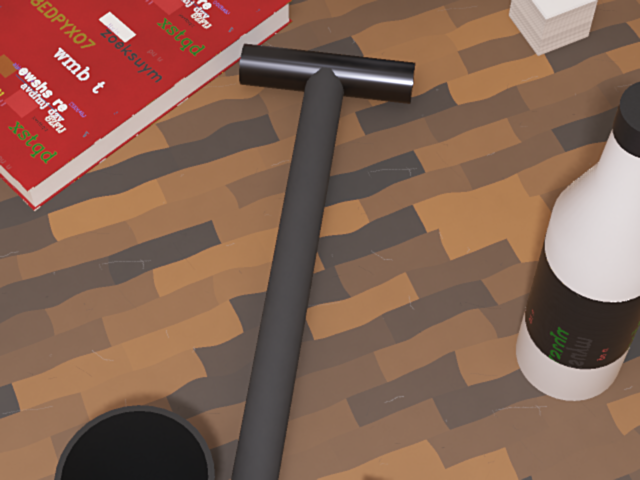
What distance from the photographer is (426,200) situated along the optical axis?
2.674ft

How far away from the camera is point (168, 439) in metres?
0.66

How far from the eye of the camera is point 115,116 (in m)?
0.82

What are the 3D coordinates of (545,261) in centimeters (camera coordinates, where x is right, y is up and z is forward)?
(11.3, -1.1, 66.3)

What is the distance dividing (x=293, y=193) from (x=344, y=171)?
51mm

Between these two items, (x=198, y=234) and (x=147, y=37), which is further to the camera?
(x=147, y=37)

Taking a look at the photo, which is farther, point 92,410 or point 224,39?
point 224,39

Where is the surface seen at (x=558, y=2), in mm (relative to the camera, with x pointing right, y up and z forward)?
(152, 152, 848)

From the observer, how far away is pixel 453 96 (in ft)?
2.81

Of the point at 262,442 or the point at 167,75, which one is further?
the point at 167,75

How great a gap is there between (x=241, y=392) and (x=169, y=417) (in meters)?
0.11

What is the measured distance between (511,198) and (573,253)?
188 millimetres

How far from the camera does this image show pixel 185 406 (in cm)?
74.3

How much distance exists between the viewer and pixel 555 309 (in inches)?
26.56

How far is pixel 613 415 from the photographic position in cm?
74.0

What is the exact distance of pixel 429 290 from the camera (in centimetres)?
78.2

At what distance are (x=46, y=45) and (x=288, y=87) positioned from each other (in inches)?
6.20

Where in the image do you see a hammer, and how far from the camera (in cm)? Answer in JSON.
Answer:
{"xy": [299, 226], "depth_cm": 77.5}
